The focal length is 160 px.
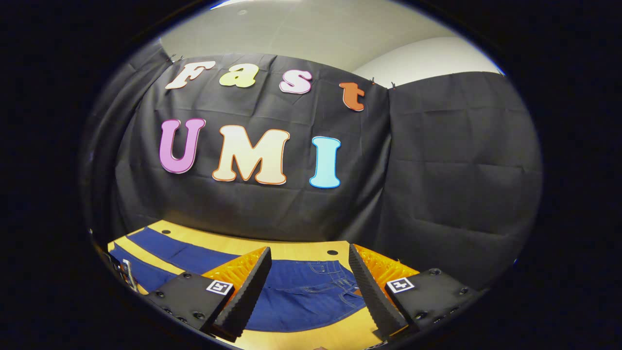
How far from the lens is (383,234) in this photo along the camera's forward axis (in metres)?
0.89

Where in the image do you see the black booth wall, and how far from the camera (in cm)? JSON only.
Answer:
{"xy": [437, 170], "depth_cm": 66.6}

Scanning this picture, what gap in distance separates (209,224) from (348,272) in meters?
0.69

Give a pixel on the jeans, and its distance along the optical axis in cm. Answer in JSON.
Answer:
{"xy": [311, 287], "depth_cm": 38.3}

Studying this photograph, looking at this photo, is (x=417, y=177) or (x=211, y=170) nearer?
(x=211, y=170)

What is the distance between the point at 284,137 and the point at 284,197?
1.099 ft

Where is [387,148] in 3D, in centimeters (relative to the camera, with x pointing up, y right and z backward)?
(23.7, 51.5, -94.7)

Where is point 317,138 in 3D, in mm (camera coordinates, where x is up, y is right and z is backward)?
(242, 28, -790)

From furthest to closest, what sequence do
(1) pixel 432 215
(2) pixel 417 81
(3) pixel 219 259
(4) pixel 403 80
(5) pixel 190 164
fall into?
(4) pixel 403 80 > (2) pixel 417 81 > (1) pixel 432 215 > (5) pixel 190 164 > (3) pixel 219 259

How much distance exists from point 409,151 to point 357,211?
54.7cm

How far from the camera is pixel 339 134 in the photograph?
844 millimetres

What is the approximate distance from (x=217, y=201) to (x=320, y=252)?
0.57 meters

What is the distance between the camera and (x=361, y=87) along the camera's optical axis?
3.063ft

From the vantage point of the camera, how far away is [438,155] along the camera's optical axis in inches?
26.34

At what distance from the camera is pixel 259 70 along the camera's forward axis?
2.229 ft

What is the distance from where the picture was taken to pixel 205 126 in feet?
1.94

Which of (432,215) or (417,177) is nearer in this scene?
(432,215)

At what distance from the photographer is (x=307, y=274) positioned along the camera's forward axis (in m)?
0.47

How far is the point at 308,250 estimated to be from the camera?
27.21 inches
